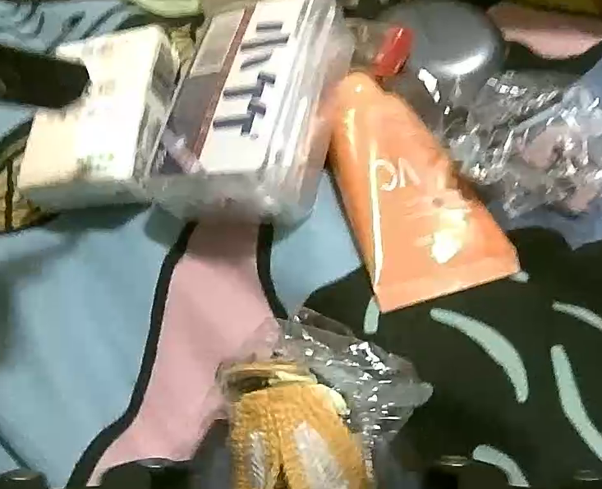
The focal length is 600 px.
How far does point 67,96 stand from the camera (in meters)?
0.18

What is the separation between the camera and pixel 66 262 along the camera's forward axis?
0.23 m

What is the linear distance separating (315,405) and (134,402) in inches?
3.40

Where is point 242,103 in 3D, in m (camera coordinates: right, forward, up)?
(-0.019, 0.199, 0.047)

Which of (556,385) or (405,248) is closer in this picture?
(556,385)

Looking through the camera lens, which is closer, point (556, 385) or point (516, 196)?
point (556, 385)

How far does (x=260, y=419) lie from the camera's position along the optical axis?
0.13 metres

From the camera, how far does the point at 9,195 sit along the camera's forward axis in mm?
247

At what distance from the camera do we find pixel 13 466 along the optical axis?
188 mm

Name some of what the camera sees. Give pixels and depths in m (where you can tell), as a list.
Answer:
- orange tube [415,198]: 0.203 m
- crinkled clear bag [547,149]
- bagged yellow knitted charm [302,453]: 0.124 m

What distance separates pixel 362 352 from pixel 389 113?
0.335 ft

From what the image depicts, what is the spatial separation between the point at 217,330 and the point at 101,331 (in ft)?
0.14

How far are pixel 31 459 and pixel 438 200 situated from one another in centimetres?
16.5

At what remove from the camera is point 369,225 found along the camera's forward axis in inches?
7.83

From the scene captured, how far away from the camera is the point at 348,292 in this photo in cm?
19.0

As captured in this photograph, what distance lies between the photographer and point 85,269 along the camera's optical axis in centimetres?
22.2

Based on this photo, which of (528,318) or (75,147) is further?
(75,147)

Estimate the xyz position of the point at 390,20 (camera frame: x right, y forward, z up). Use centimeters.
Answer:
(3.7, 24.2, 9.4)
